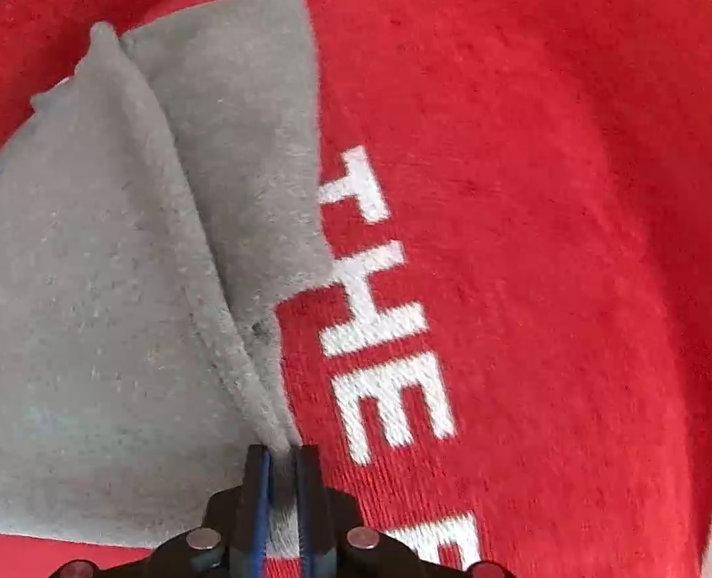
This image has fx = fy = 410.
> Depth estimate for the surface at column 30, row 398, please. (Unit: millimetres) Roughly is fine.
~136 millimeters
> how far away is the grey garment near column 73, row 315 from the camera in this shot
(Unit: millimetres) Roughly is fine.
~136 millimeters
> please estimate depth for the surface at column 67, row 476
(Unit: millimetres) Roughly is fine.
~126 millimeters
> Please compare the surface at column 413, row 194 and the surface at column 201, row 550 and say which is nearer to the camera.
the surface at column 201, row 550
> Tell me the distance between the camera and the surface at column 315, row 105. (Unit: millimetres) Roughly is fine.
~129 millimeters
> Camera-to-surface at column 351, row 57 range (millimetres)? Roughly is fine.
~134 millimeters
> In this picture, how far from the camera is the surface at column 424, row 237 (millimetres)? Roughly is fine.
~119 millimeters
